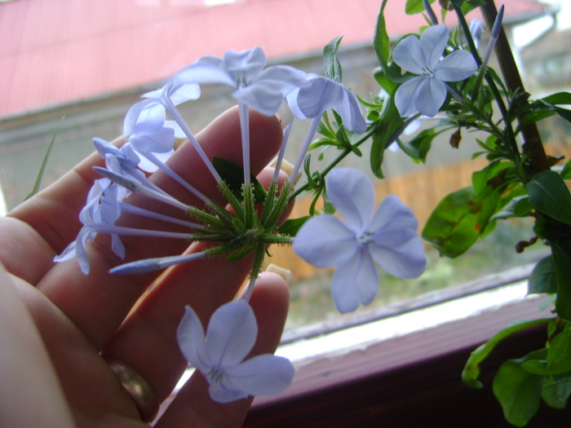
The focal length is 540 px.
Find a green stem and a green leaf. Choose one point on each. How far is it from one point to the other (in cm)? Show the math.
Green stem: pixel (335, 161), depth ≈ 15.9 cm
Green leaf: pixel (467, 211), depth ≈ 18.8 cm
Difference across the image ≈ 5.1 cm
Depth difference = 18.8 - 15.9 = 2.9 cm
Distance = √(difference across the image² + depth difference²) = √(5.1² + 2.9²) = 5.9 cm
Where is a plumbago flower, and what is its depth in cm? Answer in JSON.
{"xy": [360, 240], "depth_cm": 12.3}
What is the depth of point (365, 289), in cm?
12.2
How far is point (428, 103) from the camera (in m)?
0.147
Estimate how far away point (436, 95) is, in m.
0.147
